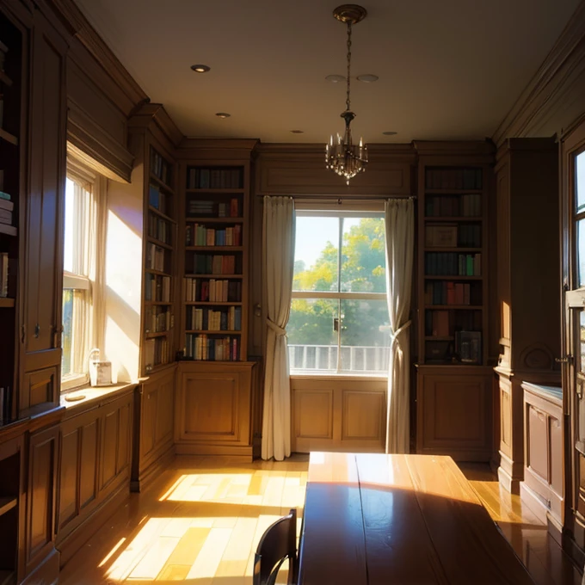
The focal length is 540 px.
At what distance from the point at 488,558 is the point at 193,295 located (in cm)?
442

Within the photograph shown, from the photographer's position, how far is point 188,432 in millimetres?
5531

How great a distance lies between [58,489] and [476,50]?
12.3ft

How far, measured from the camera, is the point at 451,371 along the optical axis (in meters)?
5.41

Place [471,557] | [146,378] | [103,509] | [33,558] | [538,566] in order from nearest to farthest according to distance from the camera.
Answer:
[471,557] → [33,558] → [538,566] → [103,509] → [146,378]

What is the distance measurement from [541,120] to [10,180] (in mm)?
4048

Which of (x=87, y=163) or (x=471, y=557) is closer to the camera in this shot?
(x=471, y=557)

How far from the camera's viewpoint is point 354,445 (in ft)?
18.5

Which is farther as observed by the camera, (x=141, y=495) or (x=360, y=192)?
(x=360, y=192)

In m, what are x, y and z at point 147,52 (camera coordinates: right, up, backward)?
(-1.00, 1.65, -3.72)

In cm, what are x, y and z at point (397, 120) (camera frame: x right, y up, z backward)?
(97, 159, -500)

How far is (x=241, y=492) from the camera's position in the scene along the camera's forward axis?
447cm

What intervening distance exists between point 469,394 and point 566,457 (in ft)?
6.73

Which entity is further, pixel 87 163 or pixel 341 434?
pixel 341 434

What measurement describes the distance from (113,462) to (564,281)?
337 centimetres

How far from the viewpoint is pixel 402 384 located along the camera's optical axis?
5523 mm

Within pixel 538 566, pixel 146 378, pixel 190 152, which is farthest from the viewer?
pixel 190 152

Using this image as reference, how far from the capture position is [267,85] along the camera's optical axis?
4258 millimetres

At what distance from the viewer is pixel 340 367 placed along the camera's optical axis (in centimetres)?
582

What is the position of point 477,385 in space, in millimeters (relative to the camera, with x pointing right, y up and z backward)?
(1851, -936, -5410)

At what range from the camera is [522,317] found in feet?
15.4

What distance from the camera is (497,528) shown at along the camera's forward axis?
185 cm

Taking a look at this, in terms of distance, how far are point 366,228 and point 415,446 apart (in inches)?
91.8
